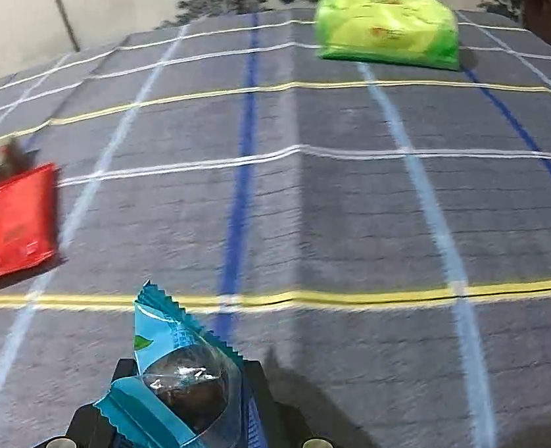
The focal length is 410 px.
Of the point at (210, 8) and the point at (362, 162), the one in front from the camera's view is the point at (362, 162).
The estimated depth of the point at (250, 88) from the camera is 372 mm.
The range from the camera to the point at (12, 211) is 247 mm.
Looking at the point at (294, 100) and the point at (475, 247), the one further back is the point at (294, 100).
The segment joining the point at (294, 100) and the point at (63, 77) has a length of 385 mm.
